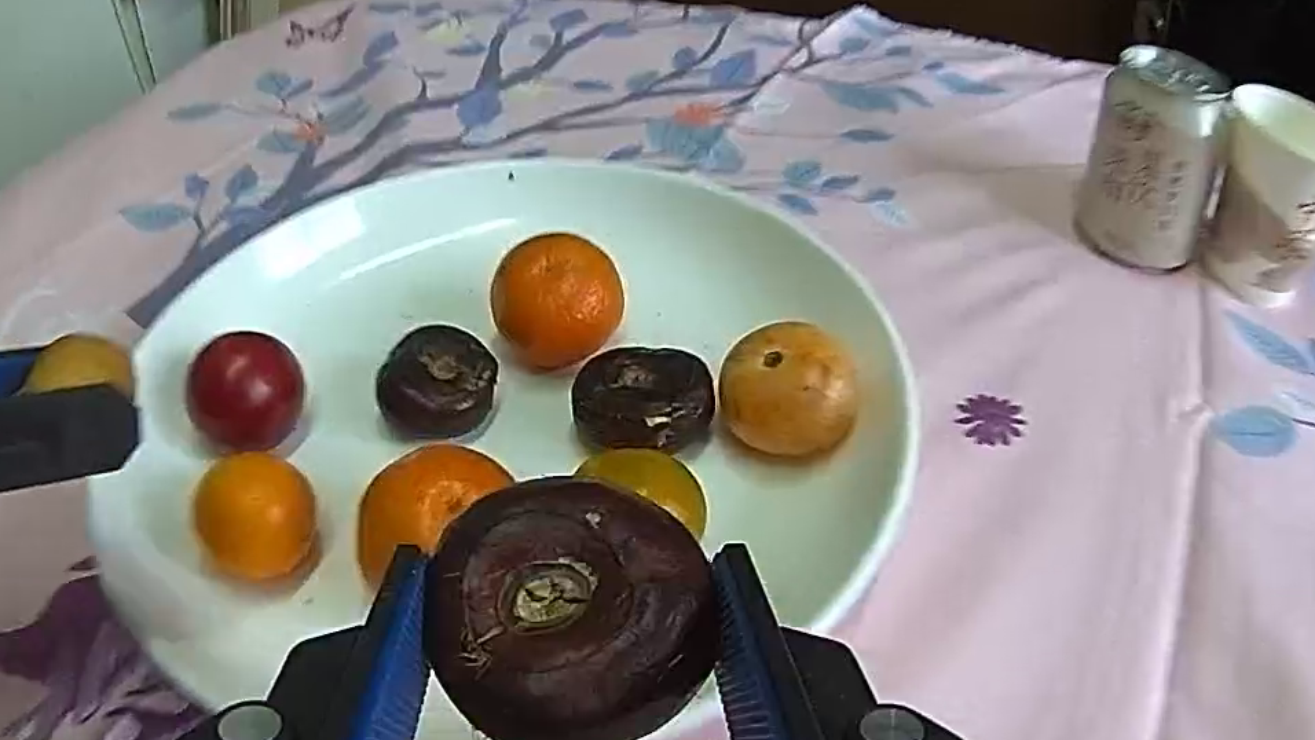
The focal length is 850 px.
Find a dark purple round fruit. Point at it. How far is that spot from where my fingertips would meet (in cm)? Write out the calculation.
Where the fingertips would meet: pixel (583, 588), depth ≈ 12.9 cm
Dark purple round fruit: pixel (571, 636), depth ≈ 10.5 cm
Ahead = object depth − fingertip depth = 10.5 − 12.9 = -2.4 cm
Right of the fingertips ≈ -0.2 cm
Down from the fingertips ≈ 0.0 cm
Straight-line distance = √(ahead² + right² + down²) = √((-2.4)² + (-0.2)² + 0.0²) = 2.4 cm
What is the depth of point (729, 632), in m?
0.105
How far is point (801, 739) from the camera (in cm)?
7.5
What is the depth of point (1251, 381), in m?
0.258
